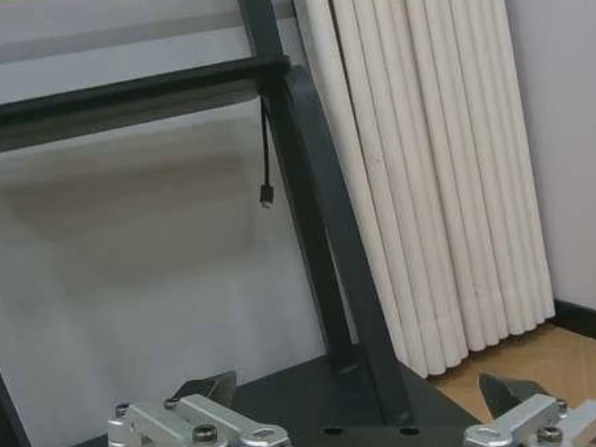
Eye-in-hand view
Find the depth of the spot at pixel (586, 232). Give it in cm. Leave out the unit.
91.1
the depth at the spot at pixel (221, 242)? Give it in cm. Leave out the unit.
94.7
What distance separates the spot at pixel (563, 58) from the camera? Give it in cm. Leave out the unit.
86.5
